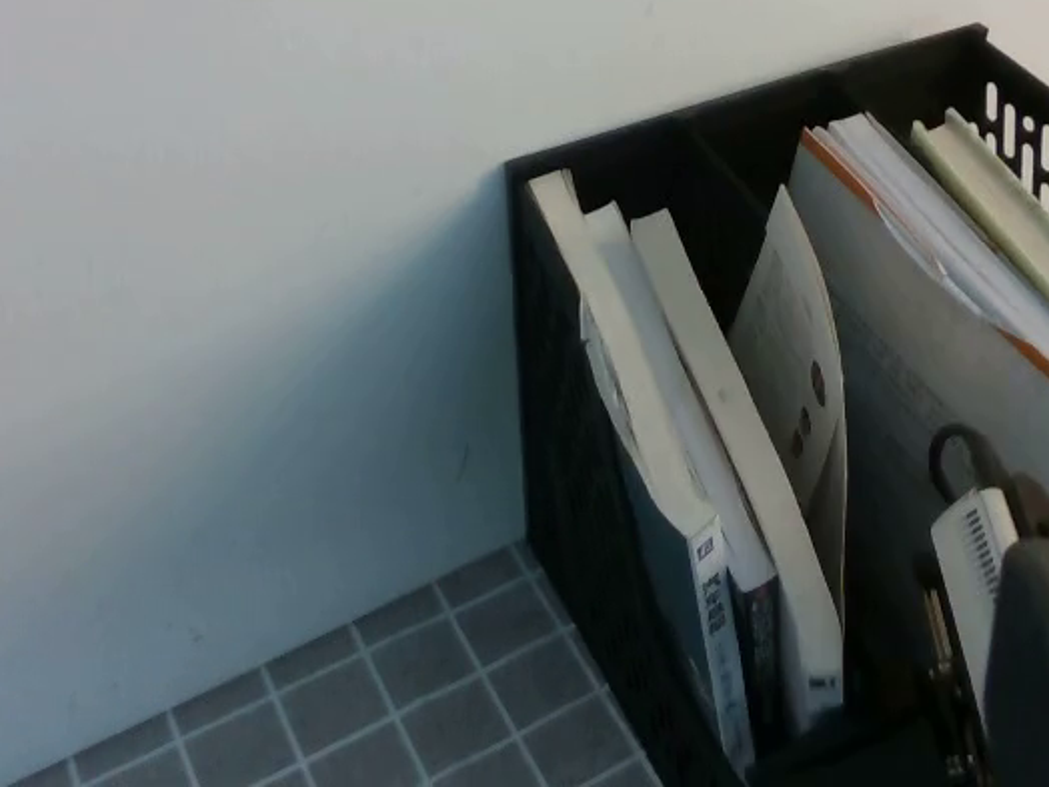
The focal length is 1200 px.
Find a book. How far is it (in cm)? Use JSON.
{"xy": [809, 615], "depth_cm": 43.5}
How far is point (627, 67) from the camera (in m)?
0.52
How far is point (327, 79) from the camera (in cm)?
45.2
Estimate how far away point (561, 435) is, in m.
0.59
